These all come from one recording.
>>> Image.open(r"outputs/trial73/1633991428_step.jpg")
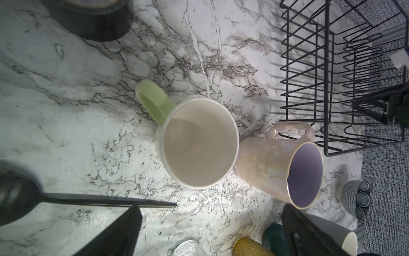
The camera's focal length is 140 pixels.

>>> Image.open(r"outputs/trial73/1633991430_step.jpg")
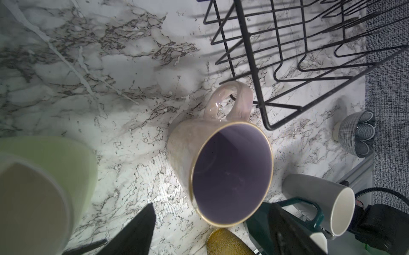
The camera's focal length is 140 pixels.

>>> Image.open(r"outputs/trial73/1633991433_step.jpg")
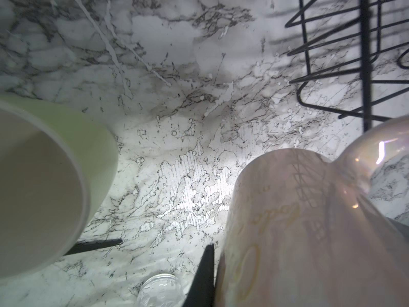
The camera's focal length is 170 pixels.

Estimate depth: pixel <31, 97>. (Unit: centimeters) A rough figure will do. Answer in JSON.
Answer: {"estimate_cm": 16}
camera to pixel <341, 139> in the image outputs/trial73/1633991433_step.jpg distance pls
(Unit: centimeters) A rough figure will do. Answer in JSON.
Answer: {"estimate_cm": 24}
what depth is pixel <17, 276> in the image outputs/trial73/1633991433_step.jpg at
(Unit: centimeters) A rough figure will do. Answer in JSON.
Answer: {"estimate_cm": 9}
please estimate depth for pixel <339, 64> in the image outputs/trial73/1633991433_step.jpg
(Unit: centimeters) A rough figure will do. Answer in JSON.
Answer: {"estimate_cm": 22}
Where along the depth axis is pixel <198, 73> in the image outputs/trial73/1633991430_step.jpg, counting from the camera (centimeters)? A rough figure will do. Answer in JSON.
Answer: {"estimate_cm": 22}
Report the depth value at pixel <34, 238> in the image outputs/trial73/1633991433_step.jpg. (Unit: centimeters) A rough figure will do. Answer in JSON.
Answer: {"estimate_cm": 11}
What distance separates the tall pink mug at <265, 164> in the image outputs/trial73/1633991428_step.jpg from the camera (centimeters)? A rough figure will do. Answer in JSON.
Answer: {"estimate_cm": 21}
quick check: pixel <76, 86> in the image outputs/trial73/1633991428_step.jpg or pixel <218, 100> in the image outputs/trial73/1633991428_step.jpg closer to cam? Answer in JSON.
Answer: {"estimate": "pixel <76, 86> in the image outputs/trial73/1633991428_step.jpg"}
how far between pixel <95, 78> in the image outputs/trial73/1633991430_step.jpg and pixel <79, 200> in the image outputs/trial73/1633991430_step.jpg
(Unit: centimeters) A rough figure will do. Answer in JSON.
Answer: {"estimate_cm": 13}
